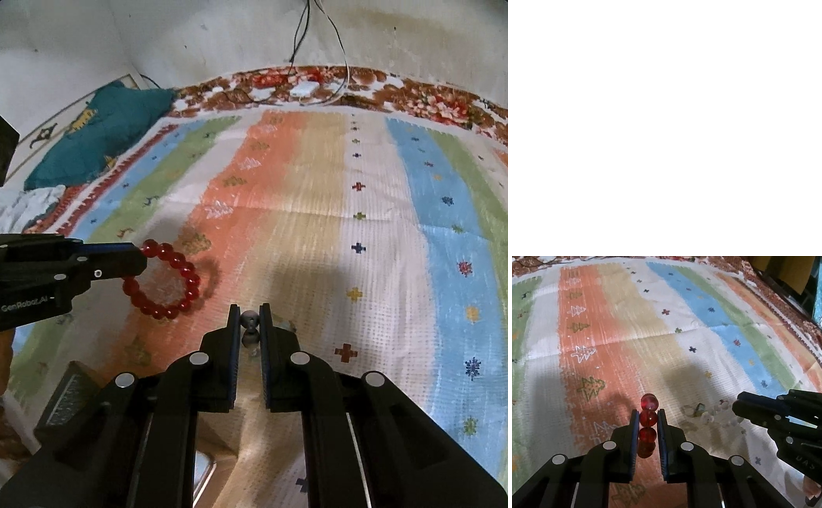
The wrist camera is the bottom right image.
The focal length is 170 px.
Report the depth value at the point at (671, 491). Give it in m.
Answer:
0.171m.
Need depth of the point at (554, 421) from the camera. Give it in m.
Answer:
0.172m.
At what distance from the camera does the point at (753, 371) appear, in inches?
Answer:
12.9in.
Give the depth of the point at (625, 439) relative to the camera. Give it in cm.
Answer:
8.6cm.
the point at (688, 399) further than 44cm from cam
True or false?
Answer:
False.
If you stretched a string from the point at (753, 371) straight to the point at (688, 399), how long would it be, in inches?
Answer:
7.3in.
